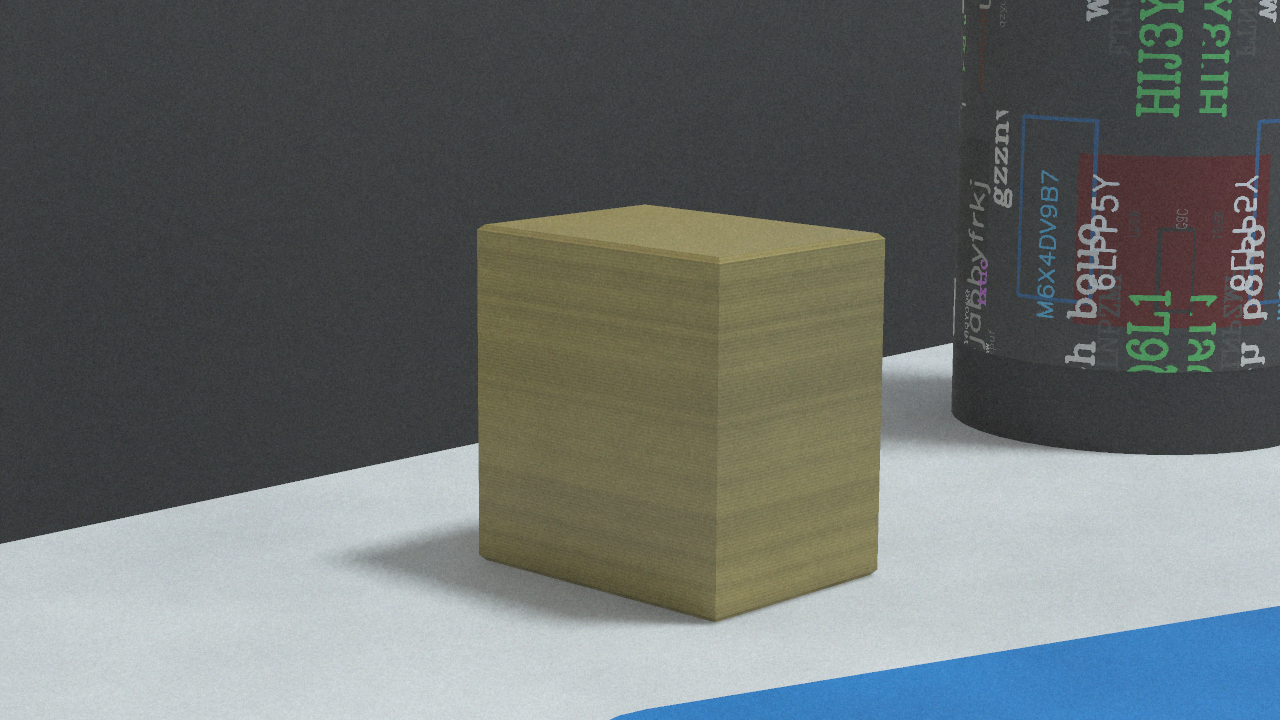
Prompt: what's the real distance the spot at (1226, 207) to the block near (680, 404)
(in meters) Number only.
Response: 0.142

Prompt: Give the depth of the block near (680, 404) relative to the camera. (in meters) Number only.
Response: 0.338

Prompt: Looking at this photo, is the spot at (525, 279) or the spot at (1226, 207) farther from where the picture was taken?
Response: spot at (1226, 207)

